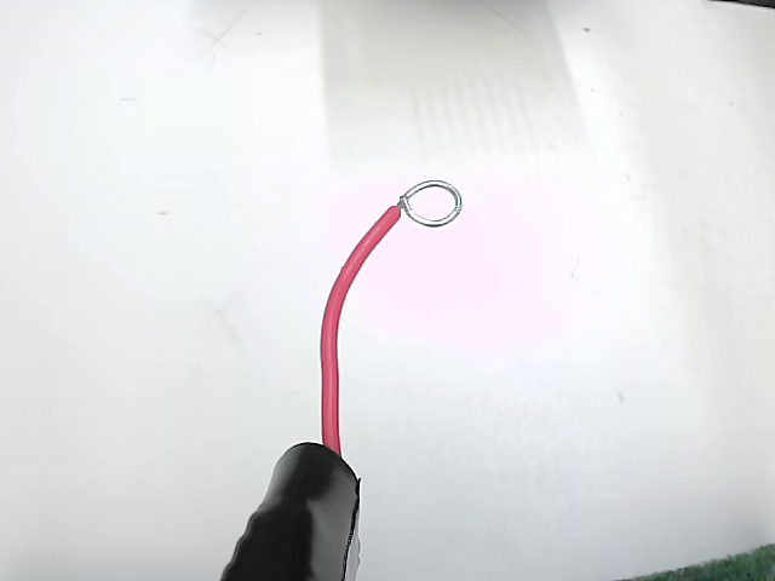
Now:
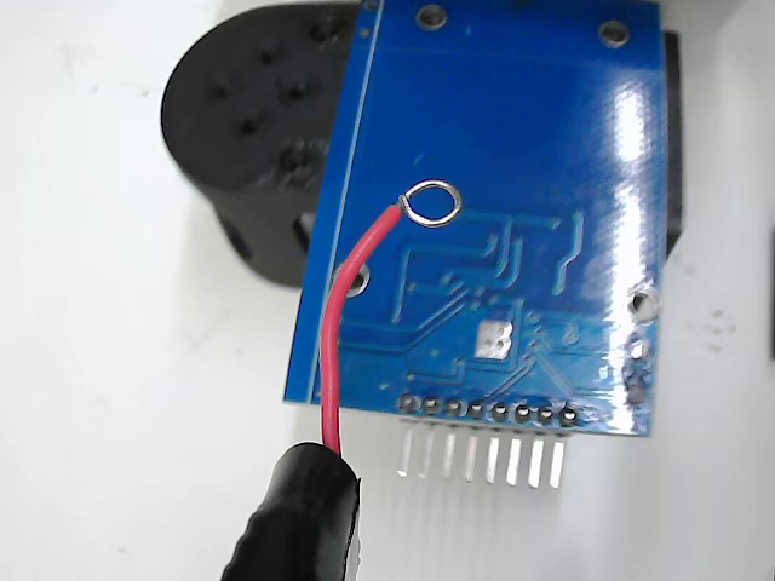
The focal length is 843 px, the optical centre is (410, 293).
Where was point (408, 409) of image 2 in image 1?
out of view
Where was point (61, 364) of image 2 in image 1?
[83, 88]
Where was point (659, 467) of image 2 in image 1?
[638, 66]
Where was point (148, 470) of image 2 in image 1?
[182, 139]
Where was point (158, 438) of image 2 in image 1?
[189, 112]
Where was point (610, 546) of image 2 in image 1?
[622, 121]
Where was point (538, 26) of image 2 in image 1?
out of view
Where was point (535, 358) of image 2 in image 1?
out of view
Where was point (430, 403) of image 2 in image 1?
out of view
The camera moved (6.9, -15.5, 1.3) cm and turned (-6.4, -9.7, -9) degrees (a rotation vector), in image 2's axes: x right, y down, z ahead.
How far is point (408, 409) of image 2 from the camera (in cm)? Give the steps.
In image 1: out of view, so can't triangulate
Depth ≈ 19.4 cm
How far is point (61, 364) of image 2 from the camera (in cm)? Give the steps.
In image 1: (83, 88)
Lens distortion: too large to triangulate
Depth ≈ 28.6 cm
